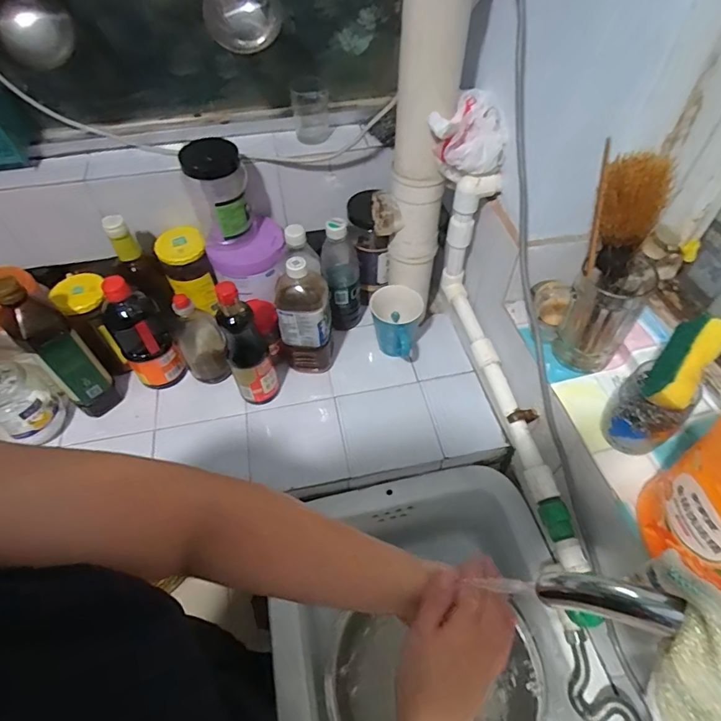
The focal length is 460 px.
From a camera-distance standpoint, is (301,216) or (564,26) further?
(301,216)

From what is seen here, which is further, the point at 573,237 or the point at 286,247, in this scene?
the point at 286,247

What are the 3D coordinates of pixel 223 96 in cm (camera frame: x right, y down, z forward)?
(-22.5, -43.5, 76.3)

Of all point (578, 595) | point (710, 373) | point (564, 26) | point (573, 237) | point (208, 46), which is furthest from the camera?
point (208, 46)

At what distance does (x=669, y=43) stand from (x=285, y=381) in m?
0.647

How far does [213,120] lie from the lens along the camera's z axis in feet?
2.461

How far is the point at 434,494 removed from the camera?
732 millimetres

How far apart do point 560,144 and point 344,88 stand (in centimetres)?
42.2

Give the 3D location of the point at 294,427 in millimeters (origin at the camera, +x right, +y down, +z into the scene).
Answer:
(-111, 113, 778)

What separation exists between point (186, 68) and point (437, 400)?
0.644m

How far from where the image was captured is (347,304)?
0.830 m

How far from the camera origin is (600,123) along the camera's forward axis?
497mm

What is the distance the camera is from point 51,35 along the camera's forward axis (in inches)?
23.10

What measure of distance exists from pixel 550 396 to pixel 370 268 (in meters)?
0.398

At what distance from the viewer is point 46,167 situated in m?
0.740

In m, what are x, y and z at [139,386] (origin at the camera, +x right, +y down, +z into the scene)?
(-0.392, 0.047, 0.823)

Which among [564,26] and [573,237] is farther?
[573,237]

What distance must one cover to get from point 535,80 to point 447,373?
1.500ft

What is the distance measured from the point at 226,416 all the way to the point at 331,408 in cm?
17.6

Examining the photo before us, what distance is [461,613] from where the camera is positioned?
0.388 m

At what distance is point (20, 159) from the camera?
69.5 centimetres

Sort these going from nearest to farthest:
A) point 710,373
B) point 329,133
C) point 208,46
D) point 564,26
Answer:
point 564,26, point 710,373, point 208,46, point 329,133

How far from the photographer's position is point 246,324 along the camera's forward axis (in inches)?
25.73
